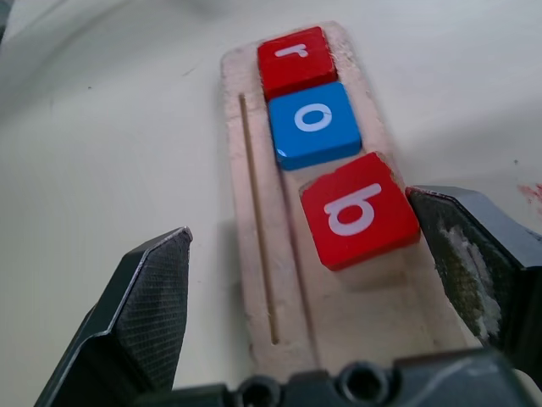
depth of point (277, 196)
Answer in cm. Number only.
12.1
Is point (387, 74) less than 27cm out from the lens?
yes
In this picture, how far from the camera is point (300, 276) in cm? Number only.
10.8
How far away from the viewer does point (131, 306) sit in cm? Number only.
6.6
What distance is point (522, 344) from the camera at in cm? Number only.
6.2
